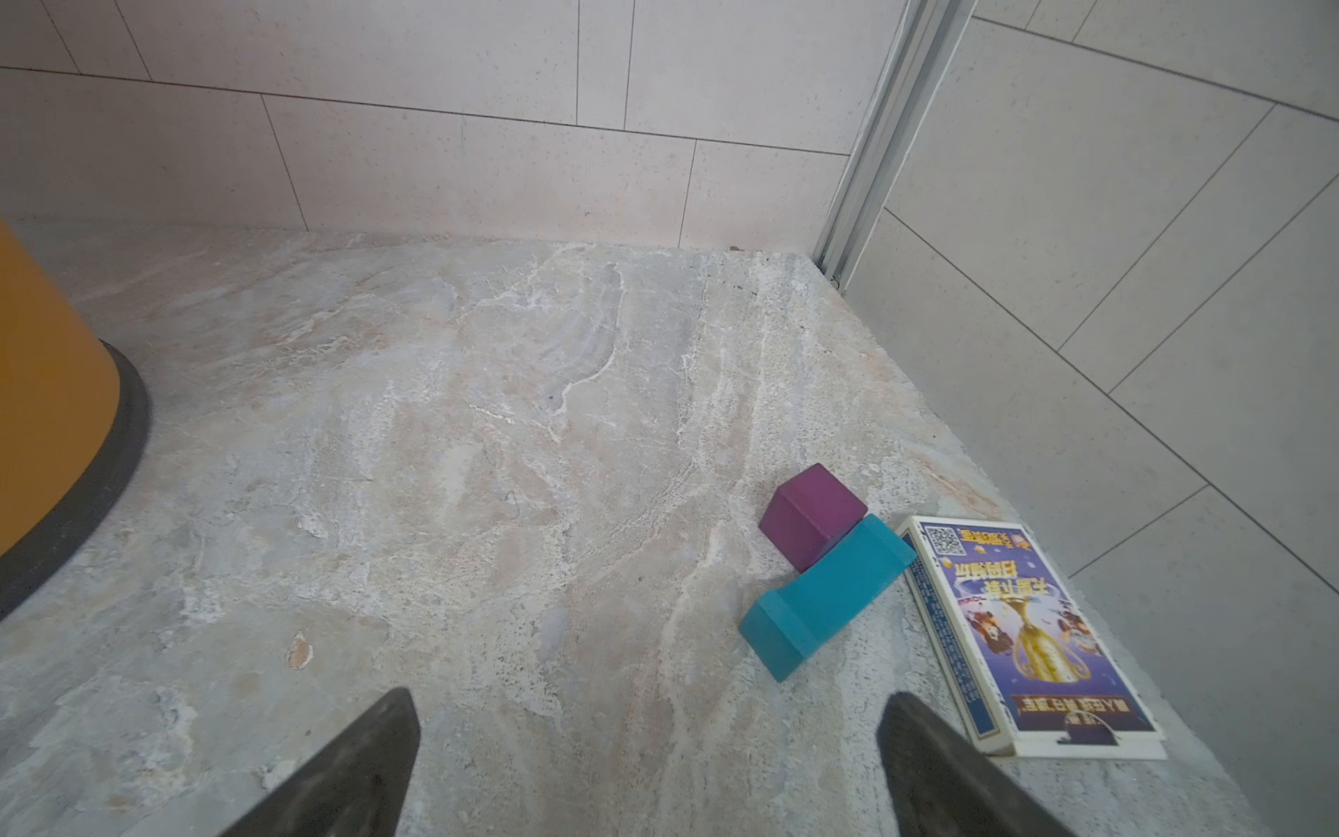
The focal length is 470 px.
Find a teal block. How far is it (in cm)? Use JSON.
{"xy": [797, 617], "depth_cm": 18.2}
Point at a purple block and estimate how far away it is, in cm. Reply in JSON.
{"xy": [816, 510], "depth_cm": 20.8}
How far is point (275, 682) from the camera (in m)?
0.16
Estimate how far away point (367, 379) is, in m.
0.27
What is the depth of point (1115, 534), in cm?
23.1
